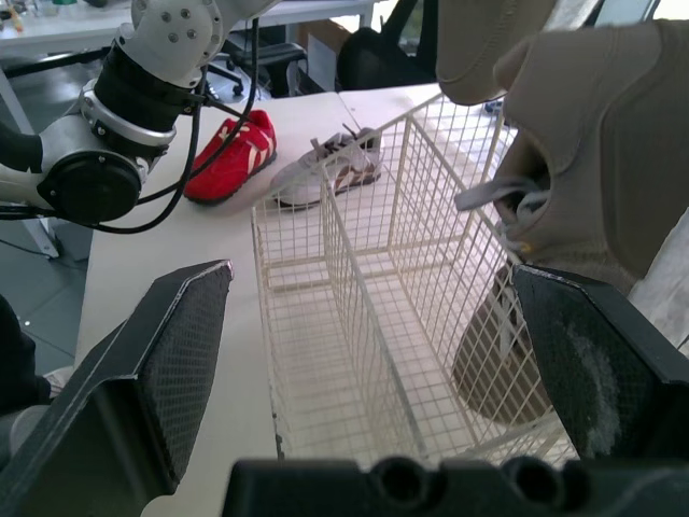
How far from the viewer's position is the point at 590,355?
72 millimetres

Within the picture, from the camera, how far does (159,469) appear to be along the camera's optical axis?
66mm

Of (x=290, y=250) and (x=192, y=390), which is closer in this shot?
(x=192, y=390)

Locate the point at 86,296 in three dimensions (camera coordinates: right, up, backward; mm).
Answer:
(-259, -43, -423)

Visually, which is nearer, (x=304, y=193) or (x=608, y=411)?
(x=608, y=411)

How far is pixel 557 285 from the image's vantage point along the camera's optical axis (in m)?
0.082

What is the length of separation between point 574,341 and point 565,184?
3.95 inches

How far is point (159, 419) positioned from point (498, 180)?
179 millimetres

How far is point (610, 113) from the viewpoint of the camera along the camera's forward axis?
139mm

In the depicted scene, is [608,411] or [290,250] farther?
[290,250]

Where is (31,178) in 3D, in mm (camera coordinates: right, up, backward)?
(-210, 51, -282)

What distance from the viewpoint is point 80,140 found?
280 millimetres

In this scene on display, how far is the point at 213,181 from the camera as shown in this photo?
1.675ft

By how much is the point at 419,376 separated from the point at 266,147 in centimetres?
35.6

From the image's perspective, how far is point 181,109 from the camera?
294mm

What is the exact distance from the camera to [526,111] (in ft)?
0.527

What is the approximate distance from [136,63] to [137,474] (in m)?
0.272

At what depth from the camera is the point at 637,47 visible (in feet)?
0.447

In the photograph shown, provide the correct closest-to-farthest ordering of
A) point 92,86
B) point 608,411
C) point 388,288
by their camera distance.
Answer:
point 608,411, point 92,86, point 388,288

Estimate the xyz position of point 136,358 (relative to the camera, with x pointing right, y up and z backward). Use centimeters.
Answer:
(-3.0, -1.5, -6.0)

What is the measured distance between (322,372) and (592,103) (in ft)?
0.971

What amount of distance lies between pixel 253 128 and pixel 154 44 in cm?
29.2

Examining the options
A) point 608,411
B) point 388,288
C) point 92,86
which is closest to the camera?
point 608,411
